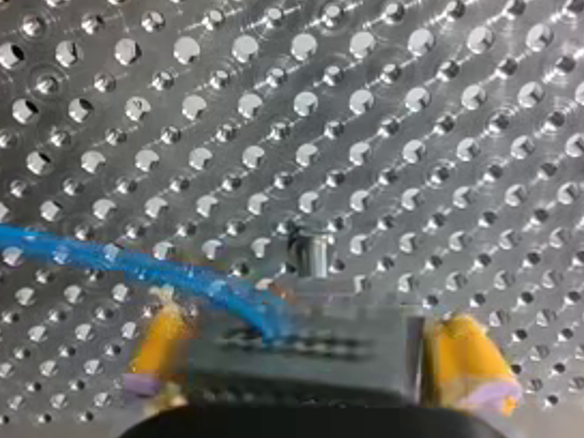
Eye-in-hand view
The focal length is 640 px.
the perforated table located at [546, 123] depth from viewpoint	231 millimetres
measured depth of the point at [86, 421]	302 millimetres
dist the perforated table located at [546, 123] to the point at [280, 198]	100 millimetres
